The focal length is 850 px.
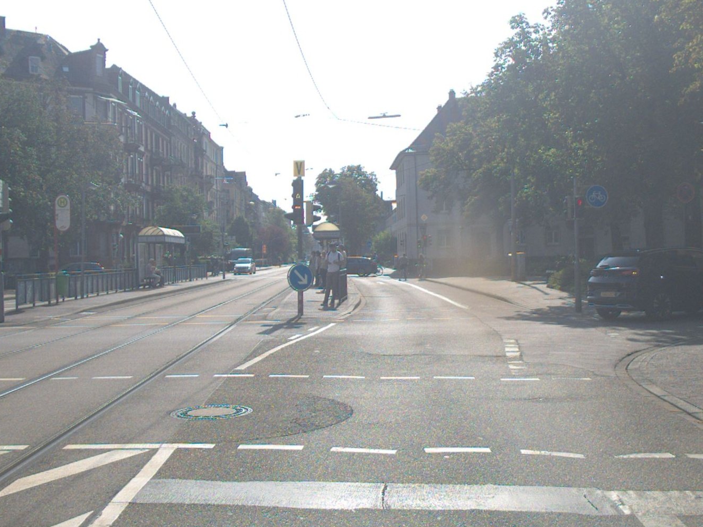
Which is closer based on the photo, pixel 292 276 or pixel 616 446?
pixel 616 446

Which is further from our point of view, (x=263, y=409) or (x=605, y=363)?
(x=605, y=363)

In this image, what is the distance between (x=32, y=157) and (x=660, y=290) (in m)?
38.4

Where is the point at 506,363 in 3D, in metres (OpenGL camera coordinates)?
(2.21, -1.35, -12.11)

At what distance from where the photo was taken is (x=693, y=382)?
9.86m

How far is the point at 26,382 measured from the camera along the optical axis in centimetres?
1082

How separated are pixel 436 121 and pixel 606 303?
6181cm

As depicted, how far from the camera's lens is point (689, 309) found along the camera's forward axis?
19143mm

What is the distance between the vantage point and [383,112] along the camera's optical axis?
43.2m

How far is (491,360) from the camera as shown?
12.5 meters

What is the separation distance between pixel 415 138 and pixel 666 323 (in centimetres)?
6138

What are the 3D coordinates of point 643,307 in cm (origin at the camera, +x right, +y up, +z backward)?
(633, -91, -1837)

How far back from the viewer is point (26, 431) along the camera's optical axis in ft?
24.3

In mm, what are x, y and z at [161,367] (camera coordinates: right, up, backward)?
(-2653, -1376, -11987)

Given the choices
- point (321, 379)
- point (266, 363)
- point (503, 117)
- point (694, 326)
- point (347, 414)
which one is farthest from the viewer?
point (503, 117)

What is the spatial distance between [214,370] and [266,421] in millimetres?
3714

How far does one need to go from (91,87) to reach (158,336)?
6122 cm

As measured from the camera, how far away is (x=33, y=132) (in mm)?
50499

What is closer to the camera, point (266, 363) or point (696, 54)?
point (266, 363)

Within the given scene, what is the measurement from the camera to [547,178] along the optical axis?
1143 inches

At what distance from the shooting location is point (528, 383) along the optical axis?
10096 mm

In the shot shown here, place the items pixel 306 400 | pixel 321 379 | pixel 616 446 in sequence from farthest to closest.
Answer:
pixel 321 379 → pixel 306 400 → pixel 616 446

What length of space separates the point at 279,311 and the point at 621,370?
12688 mm
